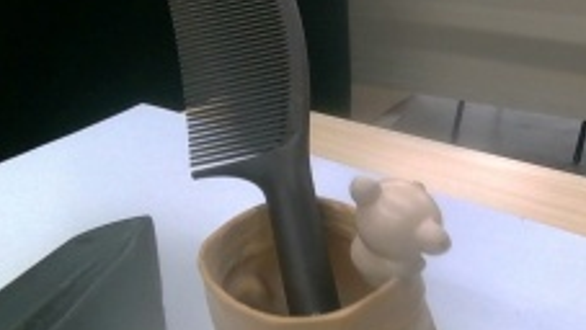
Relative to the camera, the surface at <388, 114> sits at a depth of 224.9cm.
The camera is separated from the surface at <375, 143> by 47.2cm.
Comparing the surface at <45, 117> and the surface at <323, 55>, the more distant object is the surface at <323, 55>.
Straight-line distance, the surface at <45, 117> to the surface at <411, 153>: 60.2cm.
